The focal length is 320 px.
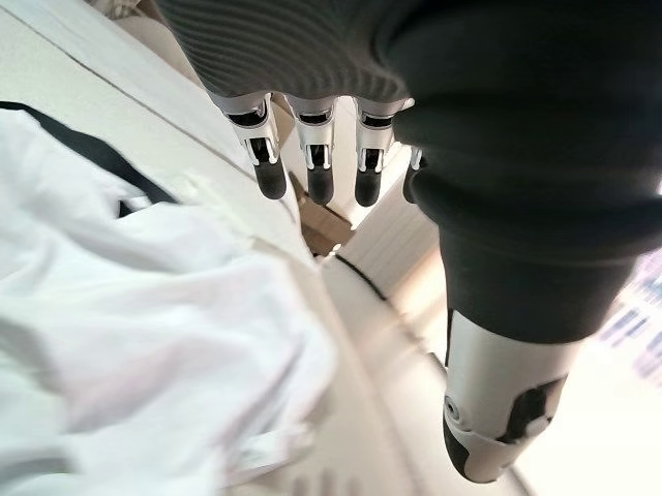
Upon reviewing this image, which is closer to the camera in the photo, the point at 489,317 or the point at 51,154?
the point at 489,317

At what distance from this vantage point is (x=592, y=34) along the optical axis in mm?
38

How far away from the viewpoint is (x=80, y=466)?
0.467 ft

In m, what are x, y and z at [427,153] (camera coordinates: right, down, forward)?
(0.017, -0.021, 0.062)

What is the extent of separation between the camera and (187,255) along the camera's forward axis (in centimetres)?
27.1

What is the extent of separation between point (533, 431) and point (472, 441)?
0.061ft

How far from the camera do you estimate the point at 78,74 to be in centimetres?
47.6

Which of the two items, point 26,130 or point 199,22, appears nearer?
point 199,22

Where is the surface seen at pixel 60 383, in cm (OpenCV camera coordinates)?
(-13.4, 5.8, 15.6)

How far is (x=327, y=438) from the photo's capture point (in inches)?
10.56

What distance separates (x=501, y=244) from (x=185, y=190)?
0.439 m

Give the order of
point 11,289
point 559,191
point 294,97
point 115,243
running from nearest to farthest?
point 559,191 < point 294,97 < point 11,289 < point 115,243

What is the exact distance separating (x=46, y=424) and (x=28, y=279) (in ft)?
0.288

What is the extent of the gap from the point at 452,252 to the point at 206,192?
460 millimetres

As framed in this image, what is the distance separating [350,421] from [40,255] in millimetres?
273

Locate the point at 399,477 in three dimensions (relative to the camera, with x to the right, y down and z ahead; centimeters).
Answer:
(5.9, 20.3, 30.8)

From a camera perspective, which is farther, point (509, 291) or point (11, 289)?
point (11, 289)

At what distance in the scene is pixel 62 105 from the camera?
1.225 ft

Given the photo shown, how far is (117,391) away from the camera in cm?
17.0

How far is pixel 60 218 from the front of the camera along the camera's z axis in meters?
0.225

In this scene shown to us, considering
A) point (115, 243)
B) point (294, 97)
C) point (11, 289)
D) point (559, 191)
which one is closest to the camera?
point (559, 191)

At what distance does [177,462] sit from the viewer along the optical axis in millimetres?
168
